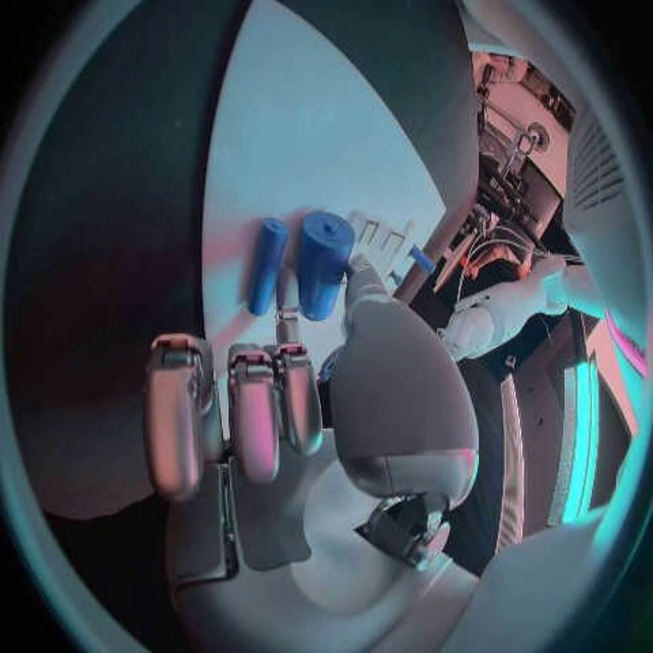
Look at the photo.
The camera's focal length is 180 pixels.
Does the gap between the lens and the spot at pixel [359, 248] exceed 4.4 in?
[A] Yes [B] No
A
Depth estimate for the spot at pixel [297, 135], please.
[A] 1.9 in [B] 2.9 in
B
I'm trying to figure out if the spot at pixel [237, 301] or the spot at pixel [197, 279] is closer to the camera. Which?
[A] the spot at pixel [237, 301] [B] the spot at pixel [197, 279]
B
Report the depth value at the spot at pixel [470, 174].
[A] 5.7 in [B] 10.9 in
B
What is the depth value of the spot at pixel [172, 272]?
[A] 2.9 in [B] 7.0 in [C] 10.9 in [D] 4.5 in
A
